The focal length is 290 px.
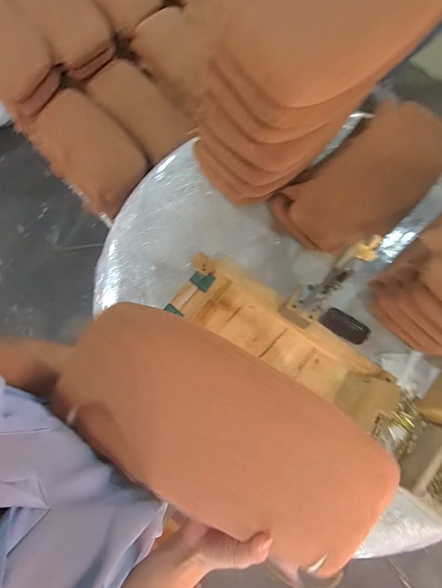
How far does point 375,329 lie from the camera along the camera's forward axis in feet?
2.52

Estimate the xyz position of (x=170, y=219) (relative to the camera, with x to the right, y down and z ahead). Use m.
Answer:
(-0.146, -0.193, 0.814)

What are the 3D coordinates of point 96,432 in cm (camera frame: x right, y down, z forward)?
(-15.1, 16.9, 31.7)

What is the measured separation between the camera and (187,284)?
2.310ft

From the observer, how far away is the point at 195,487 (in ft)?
1.02

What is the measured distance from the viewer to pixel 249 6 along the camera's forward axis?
0.47 meters

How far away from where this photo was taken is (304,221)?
2.417 feet

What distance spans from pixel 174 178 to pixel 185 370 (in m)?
0.67

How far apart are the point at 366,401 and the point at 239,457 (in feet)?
1.47

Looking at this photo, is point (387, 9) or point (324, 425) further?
point (387, 9)

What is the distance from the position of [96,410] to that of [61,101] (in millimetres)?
1223

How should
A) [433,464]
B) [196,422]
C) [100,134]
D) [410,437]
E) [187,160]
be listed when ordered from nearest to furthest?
[196,422] → [433,464] → [410,437] → [187,160] → [100,134]

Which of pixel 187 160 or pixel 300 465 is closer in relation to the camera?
pixel 300 465

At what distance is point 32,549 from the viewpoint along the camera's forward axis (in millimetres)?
164

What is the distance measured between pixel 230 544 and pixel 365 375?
0.48 meters

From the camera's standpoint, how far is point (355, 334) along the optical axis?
2.420 feet

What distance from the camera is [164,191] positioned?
831 mm

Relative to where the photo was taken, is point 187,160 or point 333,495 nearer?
point 333,495

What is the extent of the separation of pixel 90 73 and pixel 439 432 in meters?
1.57

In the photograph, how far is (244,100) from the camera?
21.68 inches

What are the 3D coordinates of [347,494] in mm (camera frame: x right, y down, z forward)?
(151, 245, 336)

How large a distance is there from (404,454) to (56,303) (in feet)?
5.26

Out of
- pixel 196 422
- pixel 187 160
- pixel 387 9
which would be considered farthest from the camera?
pixel 187 160
